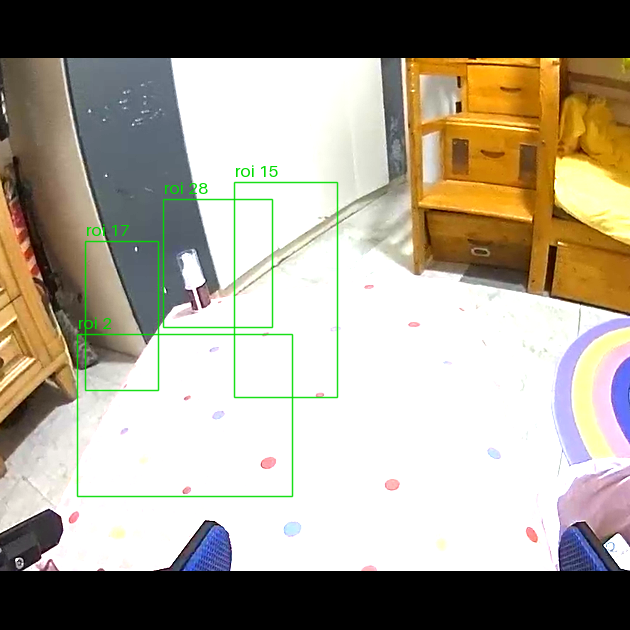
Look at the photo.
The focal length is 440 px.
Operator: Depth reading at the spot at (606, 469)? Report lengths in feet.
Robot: About 1.5ft from the camera.
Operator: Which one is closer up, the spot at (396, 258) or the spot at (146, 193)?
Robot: Going with the spot at (146, 193).
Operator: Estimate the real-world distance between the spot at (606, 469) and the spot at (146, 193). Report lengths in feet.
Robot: roughly 4.4ft
